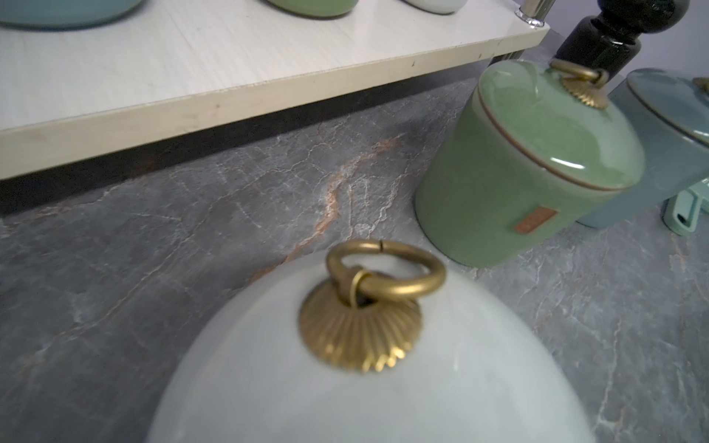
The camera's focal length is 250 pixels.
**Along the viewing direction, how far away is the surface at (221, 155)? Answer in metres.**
0.162 metres

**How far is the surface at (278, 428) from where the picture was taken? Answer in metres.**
0.047 metres

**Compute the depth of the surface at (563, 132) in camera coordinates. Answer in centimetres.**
10.0 centimetres

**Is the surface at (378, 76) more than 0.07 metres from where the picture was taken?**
yes

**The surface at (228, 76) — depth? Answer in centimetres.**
10.6 centimetres

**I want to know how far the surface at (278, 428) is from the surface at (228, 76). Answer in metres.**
0.118 metres

